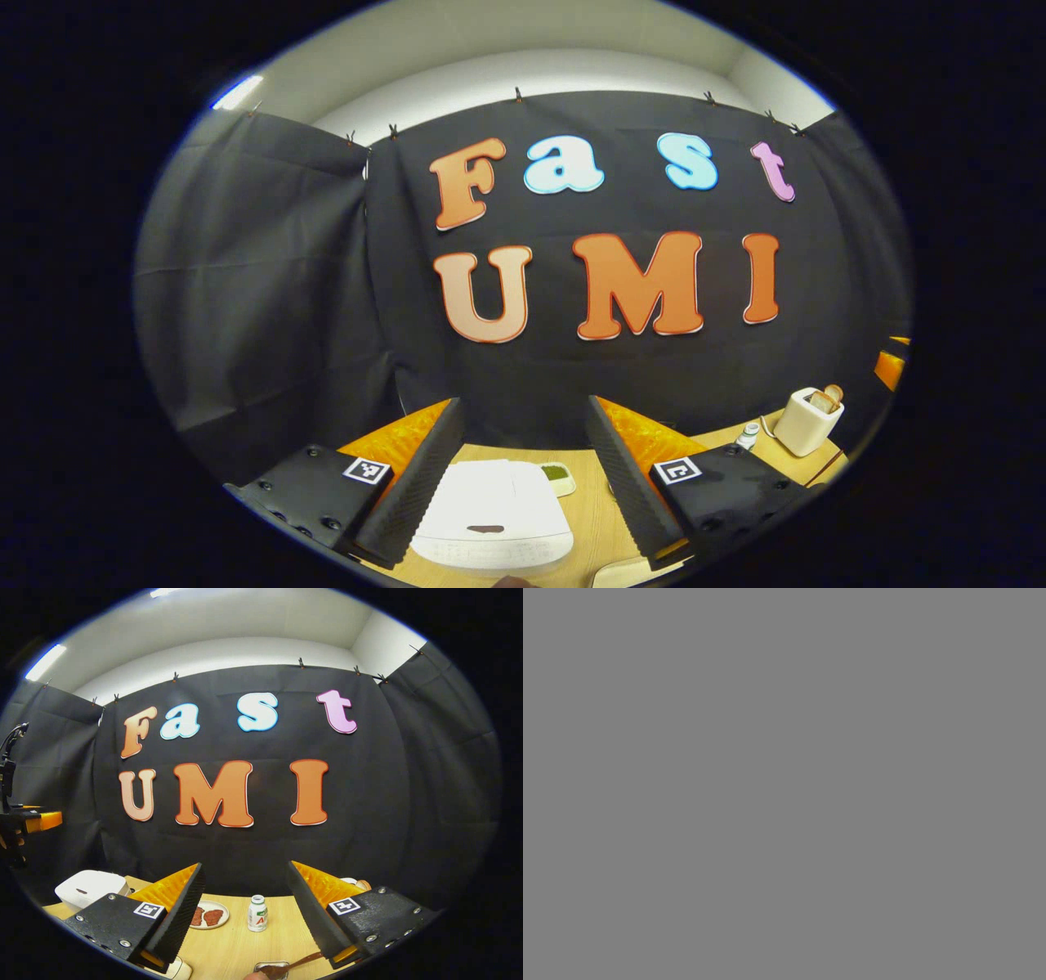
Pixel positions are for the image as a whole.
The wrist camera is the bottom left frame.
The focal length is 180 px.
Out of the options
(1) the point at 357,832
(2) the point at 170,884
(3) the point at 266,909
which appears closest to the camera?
(2) the point at 170,884

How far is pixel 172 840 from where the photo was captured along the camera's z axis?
707mm

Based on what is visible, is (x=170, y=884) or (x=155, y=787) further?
(x=155, y=787)

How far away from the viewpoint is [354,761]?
2.343 ft

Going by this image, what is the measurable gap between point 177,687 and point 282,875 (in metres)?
1.224

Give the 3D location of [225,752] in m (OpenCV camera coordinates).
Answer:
(-0.154, -0.154, 0.732)

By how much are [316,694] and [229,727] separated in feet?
1.593

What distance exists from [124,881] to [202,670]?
1.243m

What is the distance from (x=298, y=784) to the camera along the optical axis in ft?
2.346

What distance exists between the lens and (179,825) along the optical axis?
712 mm

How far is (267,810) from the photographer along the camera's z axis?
0.711m

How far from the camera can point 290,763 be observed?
0.722m

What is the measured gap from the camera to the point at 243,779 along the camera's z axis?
72.2cm

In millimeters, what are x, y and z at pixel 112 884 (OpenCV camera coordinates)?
(-497, 394, 333)

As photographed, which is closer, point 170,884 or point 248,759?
point 170,884

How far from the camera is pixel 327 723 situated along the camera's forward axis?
28.96 inches

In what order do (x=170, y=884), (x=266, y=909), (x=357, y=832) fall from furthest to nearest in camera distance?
(x=357, y=832) → (x=266, y=909) → (x=170, y=884)

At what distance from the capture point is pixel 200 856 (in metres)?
0.704

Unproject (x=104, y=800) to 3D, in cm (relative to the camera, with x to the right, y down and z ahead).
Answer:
(-85.5, 9.7, 66.9)

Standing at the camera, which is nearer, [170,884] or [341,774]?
[170,884]

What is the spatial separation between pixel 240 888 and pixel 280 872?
210 mm

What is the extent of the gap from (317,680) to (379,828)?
2.966ft

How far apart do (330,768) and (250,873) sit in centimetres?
63.1
